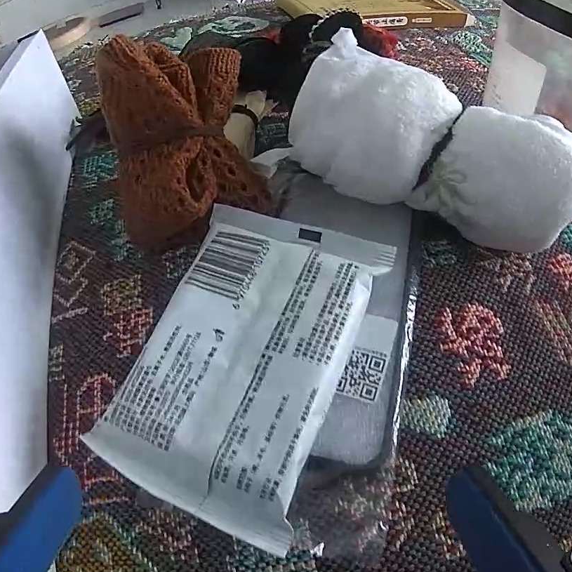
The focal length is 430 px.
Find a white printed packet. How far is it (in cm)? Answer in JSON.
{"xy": [248, 380], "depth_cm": 16.5}
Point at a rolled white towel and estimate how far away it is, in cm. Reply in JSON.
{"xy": [431, 156], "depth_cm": 18.8}
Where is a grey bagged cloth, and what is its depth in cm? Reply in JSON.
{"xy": [386, 311], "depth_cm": 20.0}
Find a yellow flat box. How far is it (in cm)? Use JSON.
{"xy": [375, 1], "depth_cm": 36.2}
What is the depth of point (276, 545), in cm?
14.6
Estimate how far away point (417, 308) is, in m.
0.212
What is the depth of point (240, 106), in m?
0.274
